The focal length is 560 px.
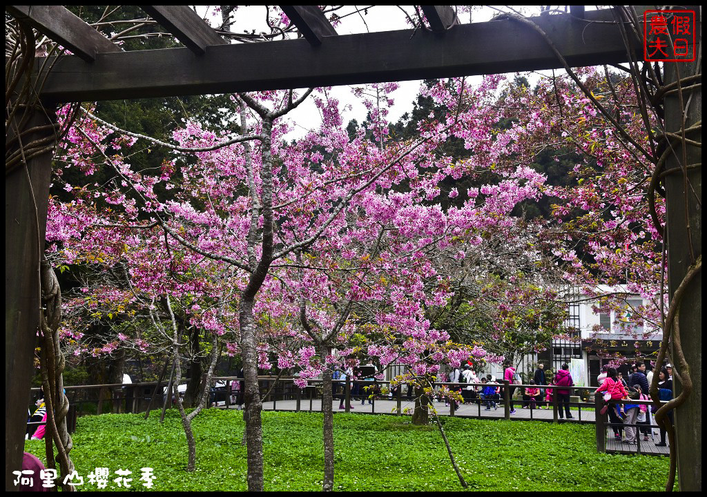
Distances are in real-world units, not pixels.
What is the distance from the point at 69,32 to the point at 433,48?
158 centimetres

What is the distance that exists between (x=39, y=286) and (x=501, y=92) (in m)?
7.46

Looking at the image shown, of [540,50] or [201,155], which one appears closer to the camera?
[540,50]

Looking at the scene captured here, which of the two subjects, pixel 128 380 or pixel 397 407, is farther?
pixel 128 380

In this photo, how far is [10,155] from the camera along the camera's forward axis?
2467 millimetres

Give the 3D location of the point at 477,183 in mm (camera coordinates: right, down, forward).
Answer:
(4675, -2461, 21094)

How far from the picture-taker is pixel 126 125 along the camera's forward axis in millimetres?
14227

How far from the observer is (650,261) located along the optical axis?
7535 mm

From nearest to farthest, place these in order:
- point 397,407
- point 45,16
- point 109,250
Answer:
point 45,16, point 109,250, point 397,407

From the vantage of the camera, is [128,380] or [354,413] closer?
[354,413]

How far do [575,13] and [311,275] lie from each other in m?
5.58

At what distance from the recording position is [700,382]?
178cm

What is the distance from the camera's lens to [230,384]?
17.4 m

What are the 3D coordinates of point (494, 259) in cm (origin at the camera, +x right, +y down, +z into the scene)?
(352, 28, 1395)

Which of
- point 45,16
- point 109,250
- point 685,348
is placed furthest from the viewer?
point 109,250

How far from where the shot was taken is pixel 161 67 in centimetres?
254

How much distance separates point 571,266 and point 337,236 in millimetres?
4053

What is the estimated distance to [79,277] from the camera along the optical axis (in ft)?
48.3

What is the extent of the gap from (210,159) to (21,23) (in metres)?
5.28

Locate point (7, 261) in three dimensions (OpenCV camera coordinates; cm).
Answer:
(-148, 5, 239)

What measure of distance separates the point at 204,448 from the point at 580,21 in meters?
9.31

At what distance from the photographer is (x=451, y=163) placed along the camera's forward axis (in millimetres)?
7184

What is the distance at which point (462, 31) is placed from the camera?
86.9 inches
